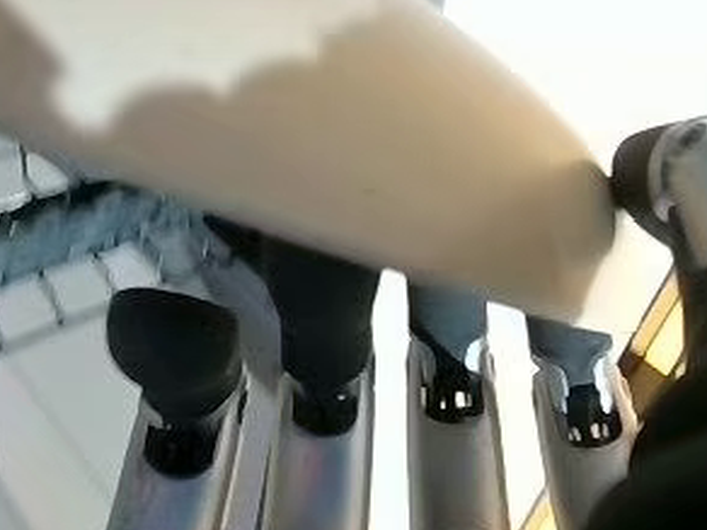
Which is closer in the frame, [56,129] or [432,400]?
[56,129]

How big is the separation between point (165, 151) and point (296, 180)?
1.3 cm

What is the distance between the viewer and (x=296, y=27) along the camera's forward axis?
0.244ft

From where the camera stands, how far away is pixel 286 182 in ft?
0.248

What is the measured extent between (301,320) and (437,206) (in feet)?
0.086

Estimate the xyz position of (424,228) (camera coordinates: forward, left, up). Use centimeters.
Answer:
(8.3, -0.8, 0.4)

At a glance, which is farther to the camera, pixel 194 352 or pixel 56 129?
pixel 194 352

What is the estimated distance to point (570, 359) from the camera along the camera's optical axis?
105mm

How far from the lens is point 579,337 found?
0.339ft

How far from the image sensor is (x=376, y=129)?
0.079 m

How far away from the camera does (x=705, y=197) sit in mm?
77

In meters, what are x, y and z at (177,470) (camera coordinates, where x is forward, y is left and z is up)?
(0.100, 0.023, -0.027)

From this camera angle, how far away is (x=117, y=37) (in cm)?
6.8

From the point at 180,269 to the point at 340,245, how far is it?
43.0 cm

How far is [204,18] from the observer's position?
0.071 metres

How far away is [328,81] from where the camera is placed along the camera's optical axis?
76mm

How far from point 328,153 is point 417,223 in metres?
0.013

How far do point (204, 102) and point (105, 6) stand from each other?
1.2 centimetres

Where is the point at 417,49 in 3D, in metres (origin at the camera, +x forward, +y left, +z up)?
(0.081, -0.007, 0.024)

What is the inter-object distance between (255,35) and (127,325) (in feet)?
0.133
